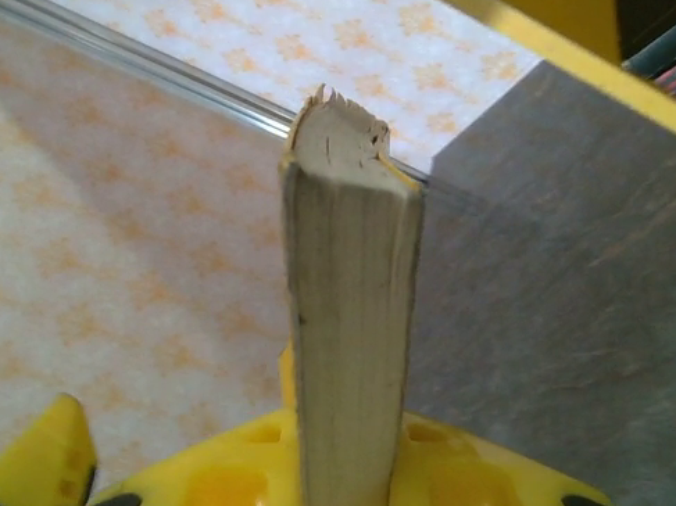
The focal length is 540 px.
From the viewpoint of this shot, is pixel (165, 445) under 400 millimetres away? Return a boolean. false
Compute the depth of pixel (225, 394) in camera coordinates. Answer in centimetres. Approximately 73.2 centimetres.
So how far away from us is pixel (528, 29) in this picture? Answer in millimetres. Looks like 194 millimetres.
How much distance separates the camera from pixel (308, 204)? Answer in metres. Depth: 0.053 metres.
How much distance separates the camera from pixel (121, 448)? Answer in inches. Estimated at 26.3 inches.
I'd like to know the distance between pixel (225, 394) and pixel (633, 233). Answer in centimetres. Close to 53.4 centimetres.
